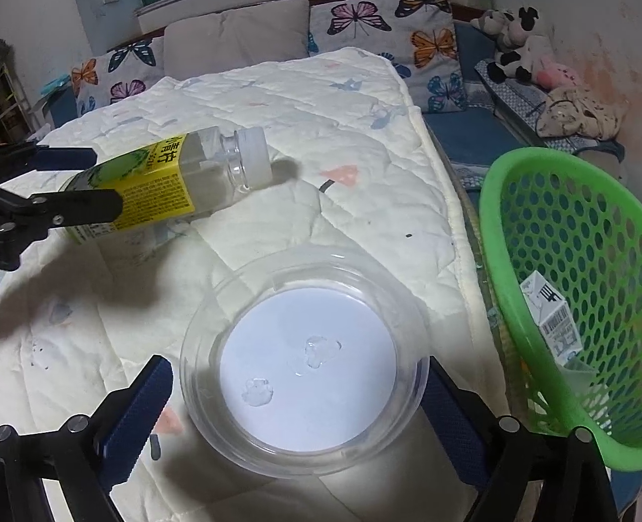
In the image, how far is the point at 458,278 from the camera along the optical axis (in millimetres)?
145

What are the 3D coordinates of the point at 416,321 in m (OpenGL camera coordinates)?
(0.043, -0.026, -0.131)

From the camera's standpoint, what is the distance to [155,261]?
16.8cm

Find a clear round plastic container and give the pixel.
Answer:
(305, 364)

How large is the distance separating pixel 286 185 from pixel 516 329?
16.3cm

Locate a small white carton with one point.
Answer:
[550, 319]

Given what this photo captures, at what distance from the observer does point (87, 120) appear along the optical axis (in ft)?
1.446

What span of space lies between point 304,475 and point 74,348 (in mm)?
144

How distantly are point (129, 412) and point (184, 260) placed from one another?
110 mm

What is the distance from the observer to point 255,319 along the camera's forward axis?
13.7 cm

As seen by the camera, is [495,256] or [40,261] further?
[40,261]

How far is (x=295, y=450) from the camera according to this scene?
9.9 centimetres

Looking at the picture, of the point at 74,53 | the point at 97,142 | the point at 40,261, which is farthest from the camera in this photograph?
the point at 74,53

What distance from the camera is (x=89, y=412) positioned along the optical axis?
0.105 meters

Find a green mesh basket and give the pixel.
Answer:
[491,211]

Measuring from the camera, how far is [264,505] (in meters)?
0.085

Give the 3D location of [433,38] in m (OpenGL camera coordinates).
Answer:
(0.425, 0.800, -0.839)

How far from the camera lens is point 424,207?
0.582ft

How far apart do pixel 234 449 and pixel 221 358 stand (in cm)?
4.2

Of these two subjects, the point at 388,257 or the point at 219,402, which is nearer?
the point at 219,402
